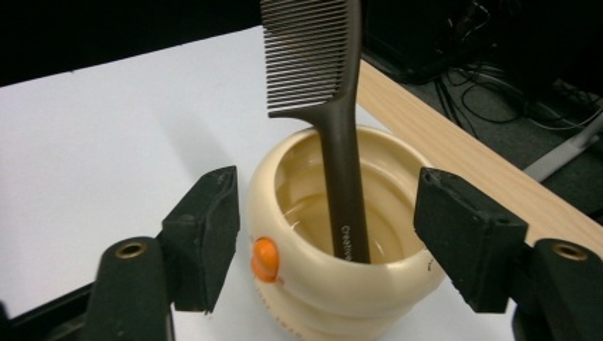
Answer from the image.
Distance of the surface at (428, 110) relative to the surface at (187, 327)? About 34.6 cm.
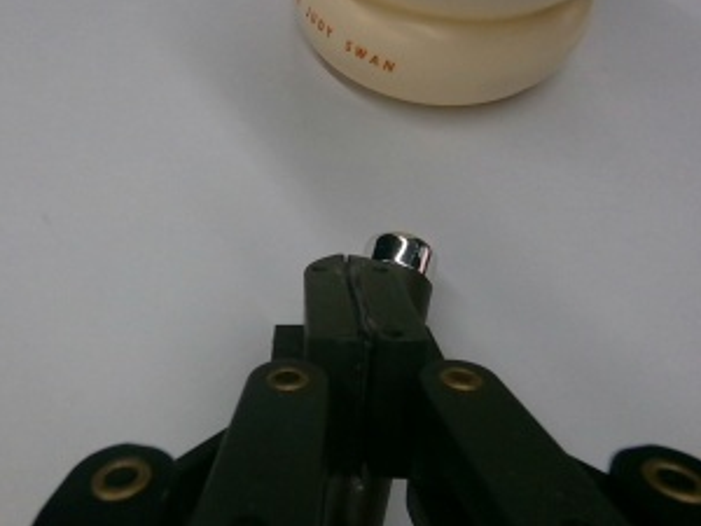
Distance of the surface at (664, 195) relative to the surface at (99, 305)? About 17.0 cm.
